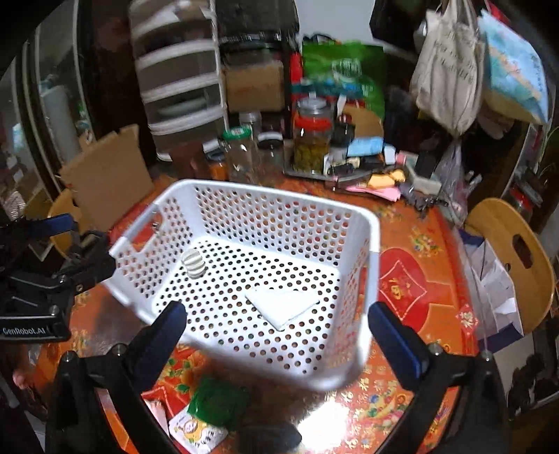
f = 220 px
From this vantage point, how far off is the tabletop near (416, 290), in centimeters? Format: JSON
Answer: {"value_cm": 29.9}
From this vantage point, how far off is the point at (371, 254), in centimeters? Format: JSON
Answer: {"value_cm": 20.1}
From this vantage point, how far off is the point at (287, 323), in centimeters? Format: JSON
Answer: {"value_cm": 26.0}
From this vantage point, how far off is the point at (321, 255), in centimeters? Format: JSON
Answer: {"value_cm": 32.2}
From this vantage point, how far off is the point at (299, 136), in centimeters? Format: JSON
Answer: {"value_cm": 46.8}
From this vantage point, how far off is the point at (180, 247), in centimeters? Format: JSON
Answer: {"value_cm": 34.9}
